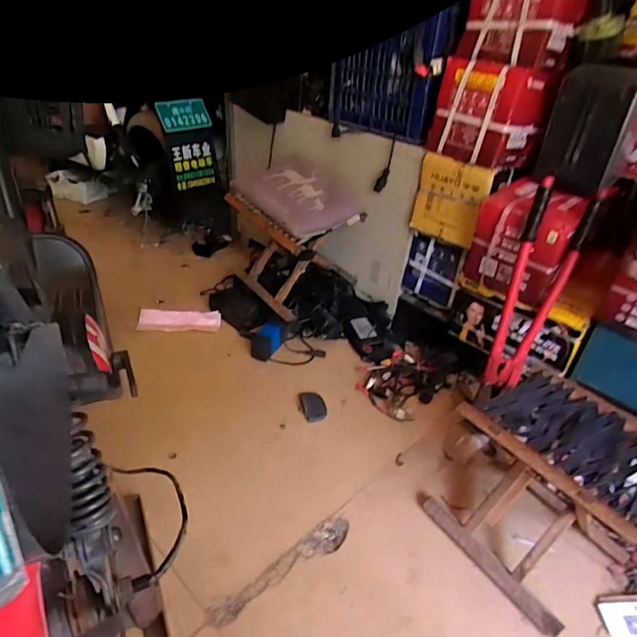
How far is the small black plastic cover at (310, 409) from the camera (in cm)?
116.3
